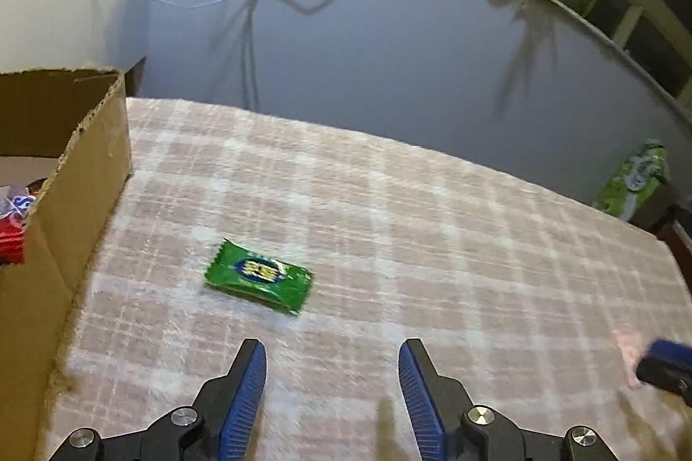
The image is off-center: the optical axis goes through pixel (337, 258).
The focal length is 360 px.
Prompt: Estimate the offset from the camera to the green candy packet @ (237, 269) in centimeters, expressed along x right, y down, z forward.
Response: (-4.3, 0.8, 15.9)

